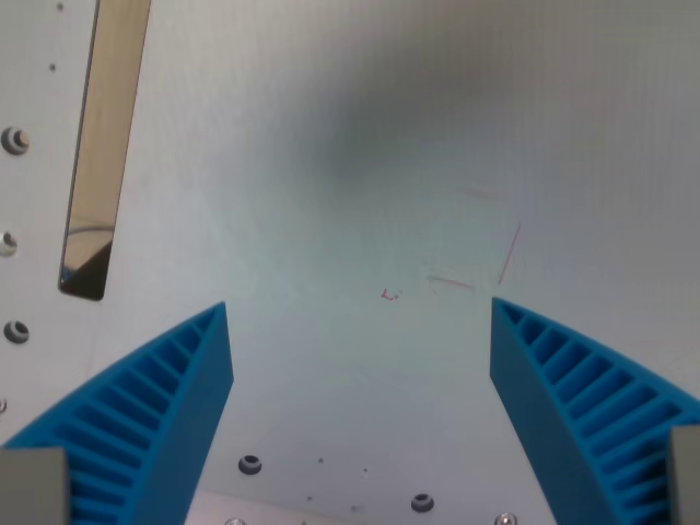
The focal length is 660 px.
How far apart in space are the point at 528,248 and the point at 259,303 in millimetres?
194

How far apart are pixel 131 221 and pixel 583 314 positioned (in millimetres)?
325

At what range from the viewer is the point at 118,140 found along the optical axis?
433 mm

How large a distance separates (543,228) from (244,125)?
21.4cm

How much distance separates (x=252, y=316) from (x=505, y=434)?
0.216m

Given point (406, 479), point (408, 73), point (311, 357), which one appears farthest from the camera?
point (406, 479)

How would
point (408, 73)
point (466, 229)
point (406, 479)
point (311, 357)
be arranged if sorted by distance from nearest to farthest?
point (408, 73) < point (466, 229) < point (311, 357) < point (406, 479)

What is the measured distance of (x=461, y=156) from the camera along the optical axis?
44.0 cm

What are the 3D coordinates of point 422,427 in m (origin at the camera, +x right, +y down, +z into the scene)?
(0.053, 0.122, 0.510)

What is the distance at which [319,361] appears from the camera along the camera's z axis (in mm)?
489

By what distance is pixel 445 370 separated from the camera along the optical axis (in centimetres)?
49.4

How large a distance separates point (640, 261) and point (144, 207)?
1.132 feet

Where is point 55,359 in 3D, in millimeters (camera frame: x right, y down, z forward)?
(-218, 66, 487)

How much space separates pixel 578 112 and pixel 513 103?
43 mm

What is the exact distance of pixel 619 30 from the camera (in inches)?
16.26

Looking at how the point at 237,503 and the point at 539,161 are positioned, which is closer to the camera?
the point at 539,161

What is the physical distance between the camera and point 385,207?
1.479 feet

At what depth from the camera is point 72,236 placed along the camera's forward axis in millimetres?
456

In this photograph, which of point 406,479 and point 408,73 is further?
point 406,479

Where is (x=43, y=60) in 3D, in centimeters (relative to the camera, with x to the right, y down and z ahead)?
(-19.3, -13.0, 41.5)

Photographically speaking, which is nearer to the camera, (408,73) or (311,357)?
(408,73)

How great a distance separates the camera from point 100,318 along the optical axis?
47.7 centimetres

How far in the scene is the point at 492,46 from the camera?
1.362 ft
